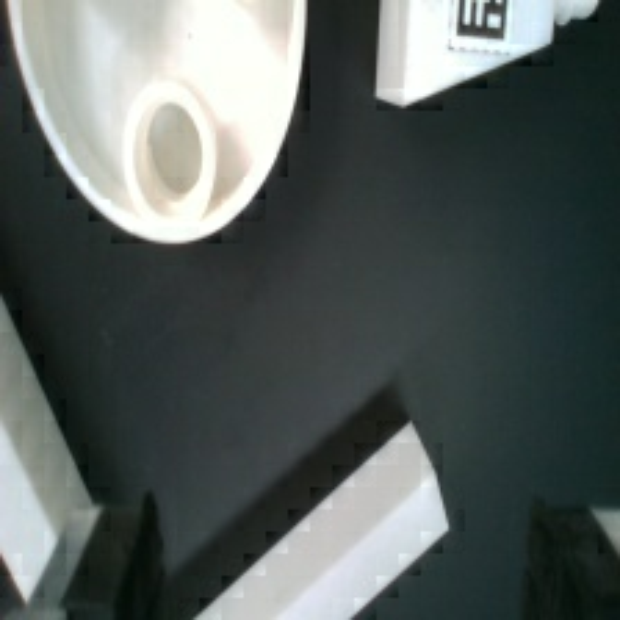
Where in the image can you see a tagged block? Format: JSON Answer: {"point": [471, 42]}
